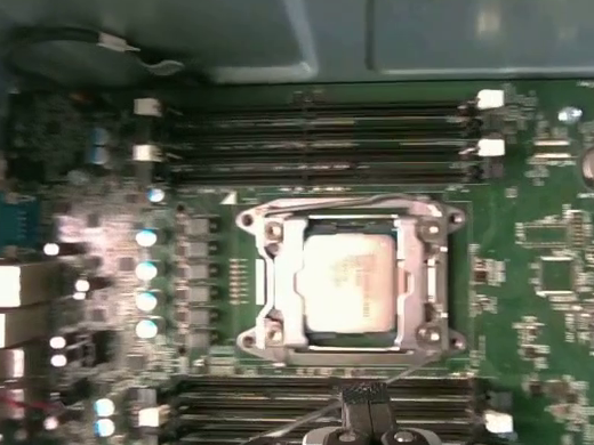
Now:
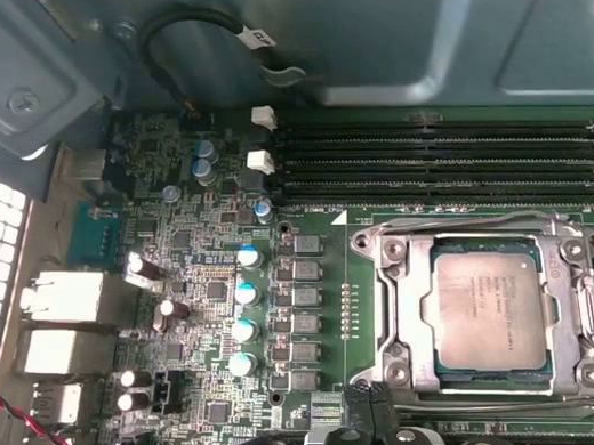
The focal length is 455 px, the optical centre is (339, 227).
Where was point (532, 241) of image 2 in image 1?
[396, 221]
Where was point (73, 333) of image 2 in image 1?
[4, 316]
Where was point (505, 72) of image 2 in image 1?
[374, 57]
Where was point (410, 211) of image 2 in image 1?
[292, 191]
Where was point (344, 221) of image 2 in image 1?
[233, 201]
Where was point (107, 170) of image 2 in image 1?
[10, 167]
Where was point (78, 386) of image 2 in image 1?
[19, 349]
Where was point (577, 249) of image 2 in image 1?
[433, 228]
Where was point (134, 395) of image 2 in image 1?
[67, 352]
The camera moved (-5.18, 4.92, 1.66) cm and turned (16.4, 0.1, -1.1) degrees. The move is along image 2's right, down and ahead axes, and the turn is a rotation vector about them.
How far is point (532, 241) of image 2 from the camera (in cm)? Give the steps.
In image 1: (396, 221)
Lens distortion: small
Without the rotation = (396, 221) rotated by (-16.4, -0.1, 1.1) degrees = (396, 356)
Shift in x = 396 - 532 = -136 px
Pixels from centre = 396 - 339 = 57 px
Depth = (focal length · move right - pixels from centre · move ahead) / shift = (455 · (-5.18) - 57 · 1.66) / (-136) = (-2356.9 - 94.62) / (-136) = -2451.52 / (-136) = 18.0 cm
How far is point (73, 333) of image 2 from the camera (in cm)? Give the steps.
In image 1: (4, 316)
Lens distortion: small
Without the rotation = (4, 316) rotated by (-16.4, -0.1, 1.1) degrees = (-35, 456)
Shift in y = 456 - 333 = 123 px
Pixels from centre = 456 - 227 = 229 px
Depth = (focal length · move down - pixels from centre · move ahead) / shift = (455 · 4.92 - 229 · 1.66) / 123 = (2238.6 - 380.14) / 123 = 1858.46 / 123 = 15.1 cm
